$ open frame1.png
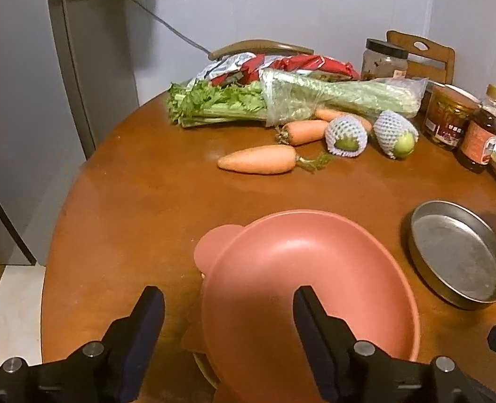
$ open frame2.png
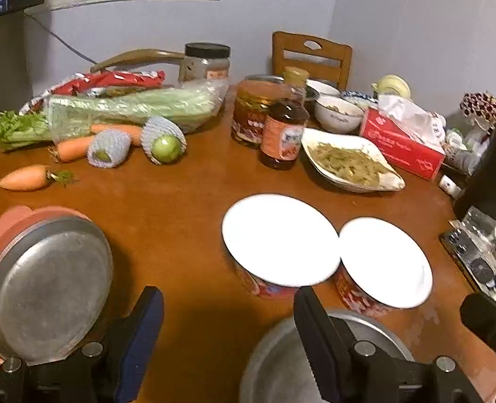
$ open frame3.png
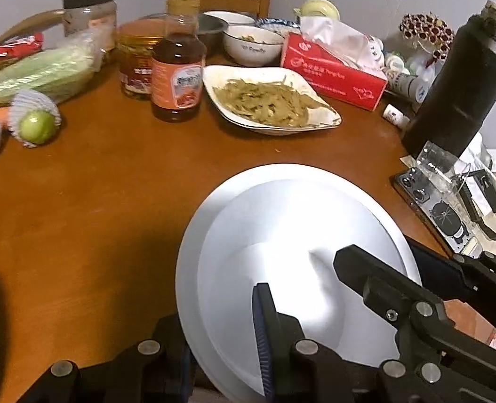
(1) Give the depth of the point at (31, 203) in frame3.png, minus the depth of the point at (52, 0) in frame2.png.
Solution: -0.608 meters.
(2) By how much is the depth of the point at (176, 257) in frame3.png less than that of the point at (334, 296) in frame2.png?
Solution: 0.055 meters.
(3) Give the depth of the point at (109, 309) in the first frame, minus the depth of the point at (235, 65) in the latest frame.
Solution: -0.282 meters.
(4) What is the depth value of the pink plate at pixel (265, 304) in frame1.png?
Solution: 0.187 meters.
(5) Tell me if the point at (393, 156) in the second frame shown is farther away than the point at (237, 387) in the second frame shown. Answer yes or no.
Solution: Yes.
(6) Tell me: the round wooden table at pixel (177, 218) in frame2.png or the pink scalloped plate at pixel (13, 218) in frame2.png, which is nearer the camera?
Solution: The pink scalloped plate.
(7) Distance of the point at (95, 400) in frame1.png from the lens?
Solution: 0.050 meters.
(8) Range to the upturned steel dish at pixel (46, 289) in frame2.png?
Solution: 0.192 meters.
